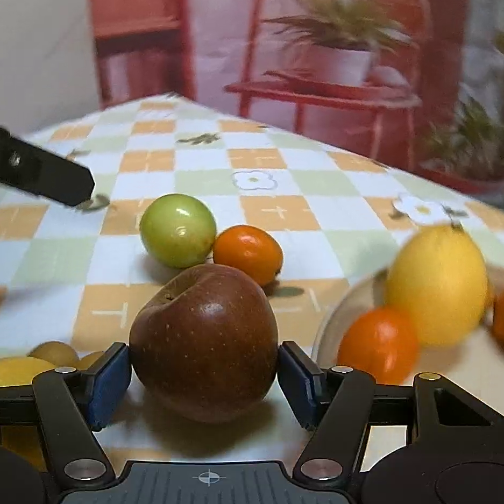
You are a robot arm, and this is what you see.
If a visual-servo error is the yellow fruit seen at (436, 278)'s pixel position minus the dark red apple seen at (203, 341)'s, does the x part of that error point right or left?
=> right
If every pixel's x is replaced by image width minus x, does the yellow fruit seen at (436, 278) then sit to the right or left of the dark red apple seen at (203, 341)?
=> left
